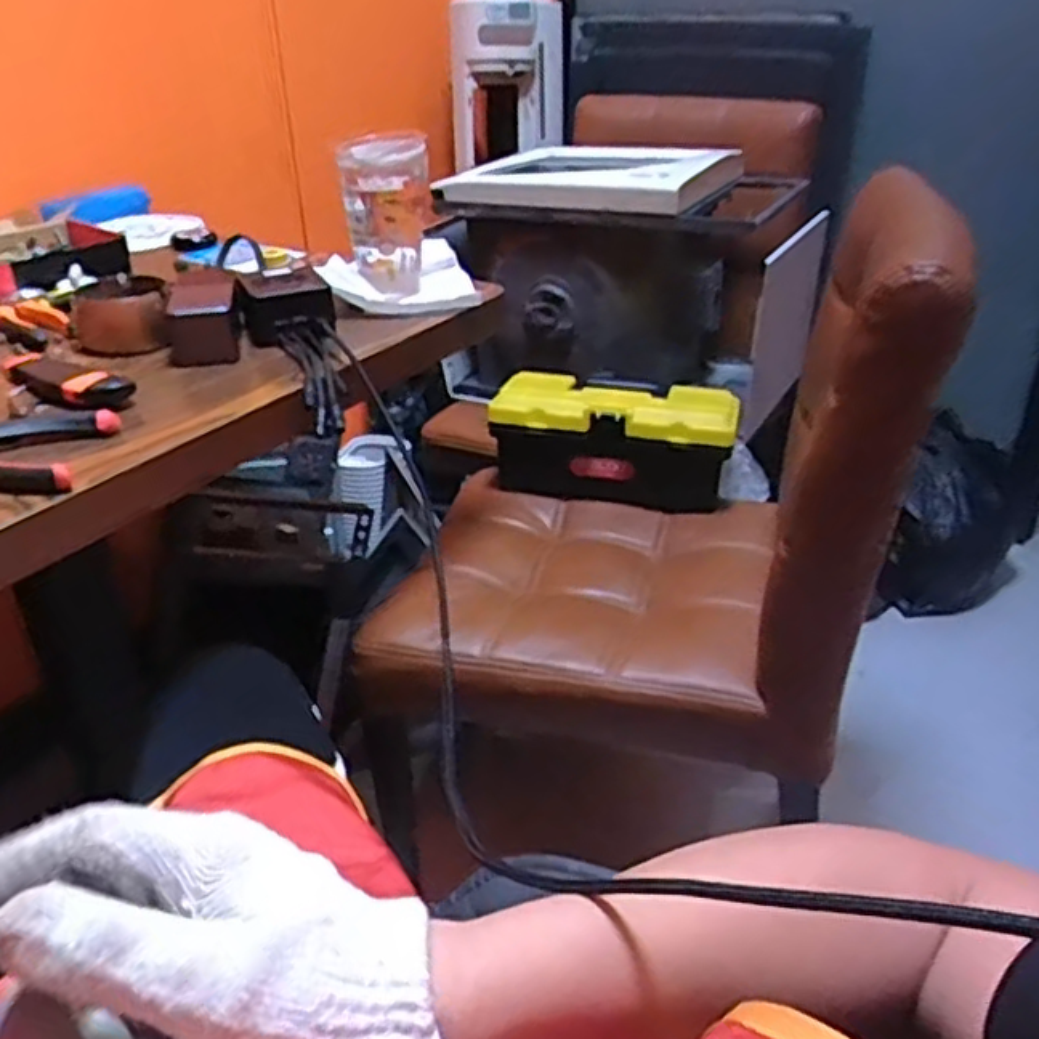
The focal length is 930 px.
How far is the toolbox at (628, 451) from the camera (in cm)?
117.2
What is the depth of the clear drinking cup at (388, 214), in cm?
90.9
